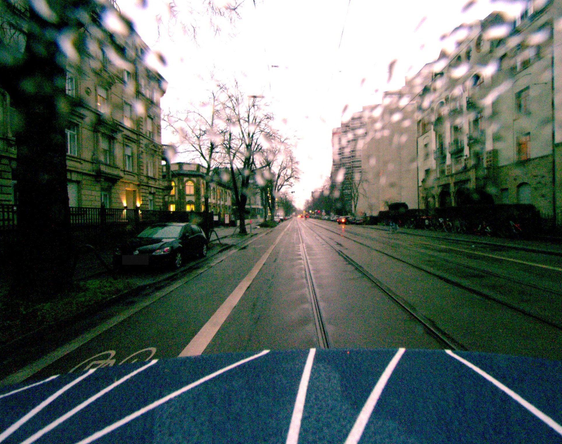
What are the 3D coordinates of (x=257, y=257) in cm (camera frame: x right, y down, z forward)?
(-92, 147, 1138)

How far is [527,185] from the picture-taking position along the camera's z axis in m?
17.8

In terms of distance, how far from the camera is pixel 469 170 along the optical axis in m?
21.2

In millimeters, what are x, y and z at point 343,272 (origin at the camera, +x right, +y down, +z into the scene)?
(1824, 1447, 7477)

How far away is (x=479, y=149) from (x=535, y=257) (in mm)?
18194

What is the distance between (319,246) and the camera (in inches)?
533

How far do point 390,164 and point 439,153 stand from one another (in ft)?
66.9

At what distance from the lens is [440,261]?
8285 mm

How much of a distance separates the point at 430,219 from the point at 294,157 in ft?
109

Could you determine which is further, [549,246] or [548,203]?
[548,203]

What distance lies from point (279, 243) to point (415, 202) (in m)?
33.4

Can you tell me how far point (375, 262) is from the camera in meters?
8.68

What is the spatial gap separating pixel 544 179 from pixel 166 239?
23.6 metres

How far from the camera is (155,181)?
94.5 ft

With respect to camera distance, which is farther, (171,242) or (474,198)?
(474,198)

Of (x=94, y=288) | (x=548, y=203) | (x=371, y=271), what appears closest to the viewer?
(x=94, y=288)

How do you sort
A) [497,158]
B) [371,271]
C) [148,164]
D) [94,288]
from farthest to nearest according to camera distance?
[148,164], [497,158], [371,271], [94,288]

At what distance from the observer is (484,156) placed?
71.5ft

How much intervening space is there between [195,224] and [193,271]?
602 inches

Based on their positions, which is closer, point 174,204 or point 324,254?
point 324,254

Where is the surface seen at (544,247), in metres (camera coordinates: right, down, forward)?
(11.16, 1.10, 9.86)

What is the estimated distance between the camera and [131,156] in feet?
83.6

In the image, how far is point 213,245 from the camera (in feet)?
49.1
